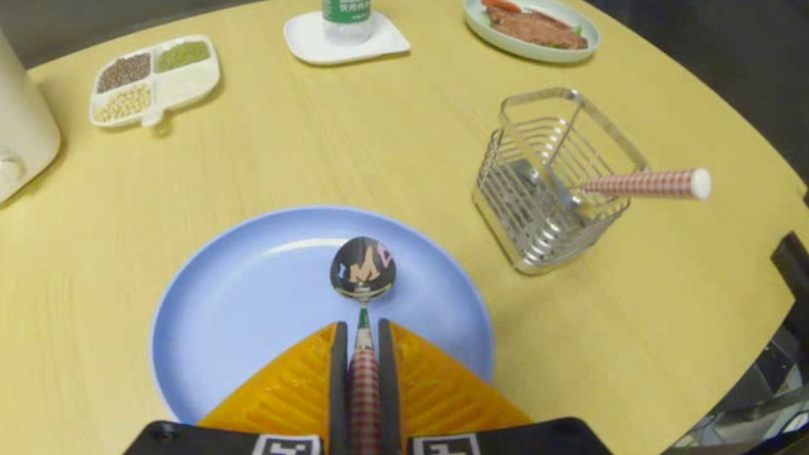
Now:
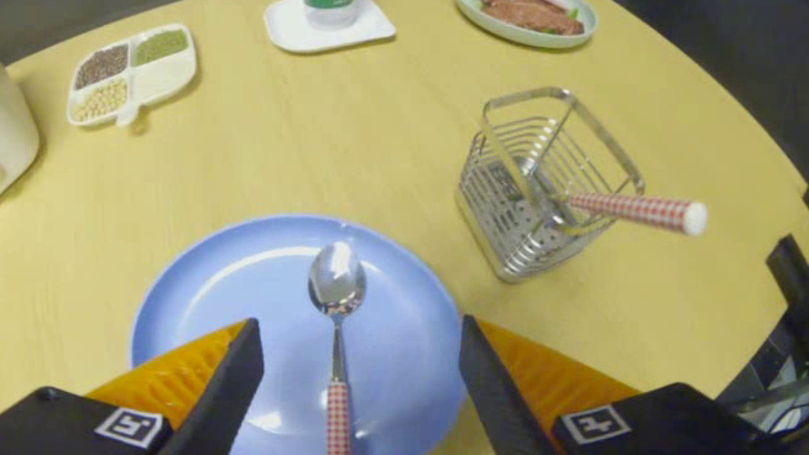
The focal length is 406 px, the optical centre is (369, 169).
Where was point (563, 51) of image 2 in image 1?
[569, 65]
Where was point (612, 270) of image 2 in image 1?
[624, 264]
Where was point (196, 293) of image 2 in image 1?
[219, 284]
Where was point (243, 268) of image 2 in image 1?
[267, 259]
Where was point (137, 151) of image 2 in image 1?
[160, 152]
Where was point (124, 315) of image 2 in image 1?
[144, 307]
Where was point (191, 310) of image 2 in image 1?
[215, 301]
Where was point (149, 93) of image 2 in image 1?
[172, 98]
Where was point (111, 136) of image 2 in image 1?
[134, 138]
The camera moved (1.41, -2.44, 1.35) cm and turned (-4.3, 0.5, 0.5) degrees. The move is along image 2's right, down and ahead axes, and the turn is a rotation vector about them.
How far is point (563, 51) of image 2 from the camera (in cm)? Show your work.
In image 1: (569, 65)
Lens distortion: too large to triangulate
Estimated depth ≈ 44.4 cm
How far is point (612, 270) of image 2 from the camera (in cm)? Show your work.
In image 1: (624, 264)
Lens distortion: too large to triangulate
Estimated depth ≈ 26.3 cm
